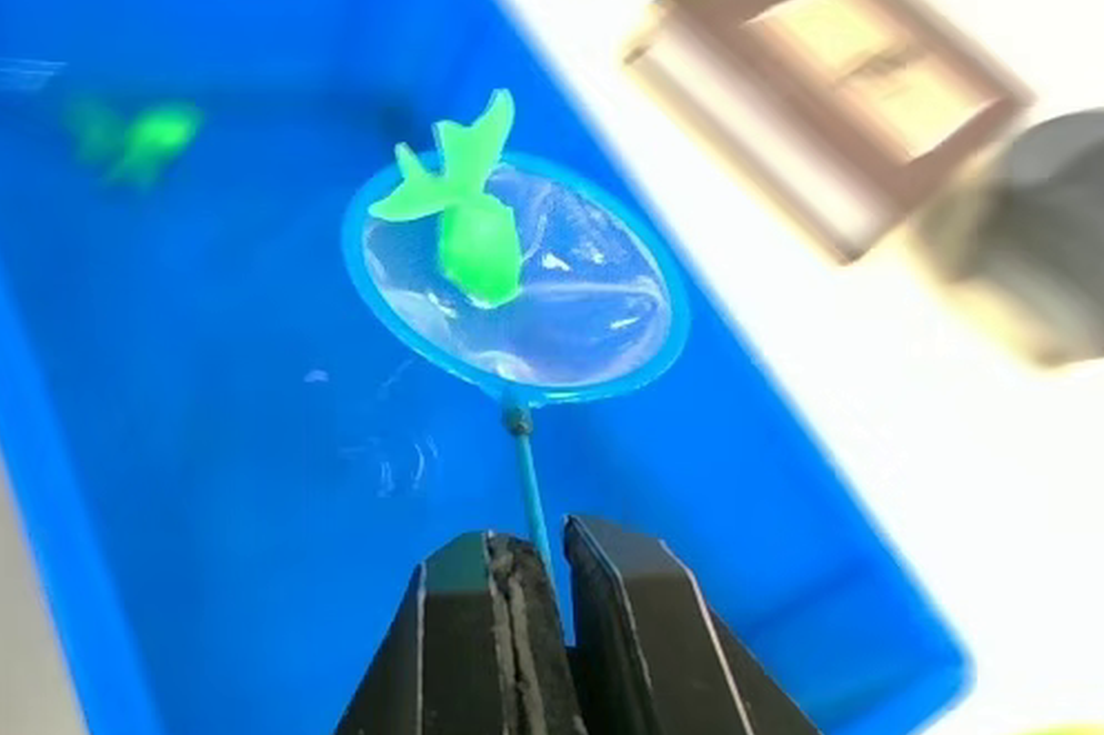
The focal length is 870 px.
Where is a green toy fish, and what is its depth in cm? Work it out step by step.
Position in the image: (483, 254)
Endpoints: (373, 203), (495, 197)
Size in the image = sqrt((495 - 373)**2 + (203 - 197)**2) = 122 px
Physical size ~ 2.7 cm
Depth = focal length * physical size / size in the image = 870 * 2.7 / 122 = 19.3 cm
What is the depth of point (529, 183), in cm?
19.5
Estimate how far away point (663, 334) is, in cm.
18.2
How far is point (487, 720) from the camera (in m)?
0.061
